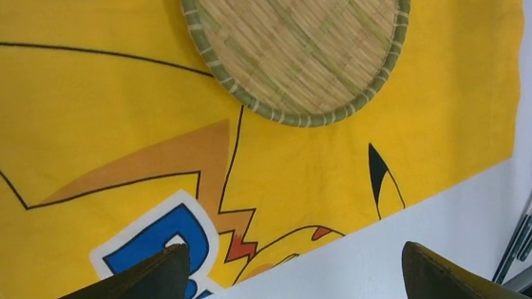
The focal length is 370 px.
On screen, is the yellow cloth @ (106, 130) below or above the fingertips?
above

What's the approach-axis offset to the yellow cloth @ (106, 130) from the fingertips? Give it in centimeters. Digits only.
9.3

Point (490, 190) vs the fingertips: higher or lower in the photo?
higher

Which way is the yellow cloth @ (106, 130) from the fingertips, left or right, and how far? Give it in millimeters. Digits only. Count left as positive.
112

